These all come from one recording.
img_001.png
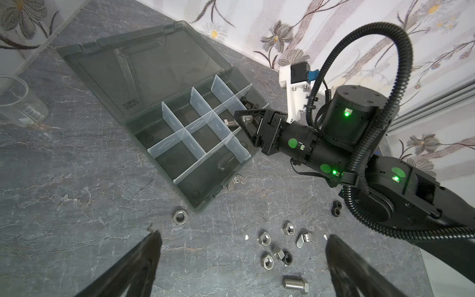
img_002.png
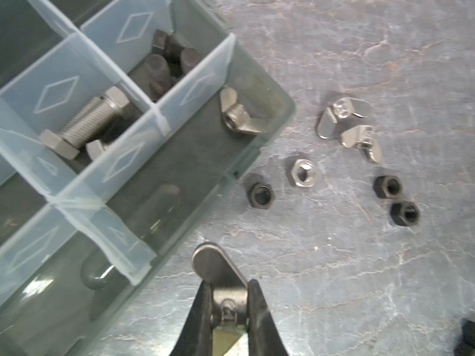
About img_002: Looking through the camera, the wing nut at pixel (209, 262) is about 9 centimetres away.
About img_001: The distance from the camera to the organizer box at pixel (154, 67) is 40 centimetres.
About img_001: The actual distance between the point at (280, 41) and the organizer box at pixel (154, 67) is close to 39 centimetres.
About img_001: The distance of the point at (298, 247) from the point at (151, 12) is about 68 centimetres.
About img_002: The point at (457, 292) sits 21 centimetres from the camera.
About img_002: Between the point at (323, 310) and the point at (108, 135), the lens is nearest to the point at (108, 135).
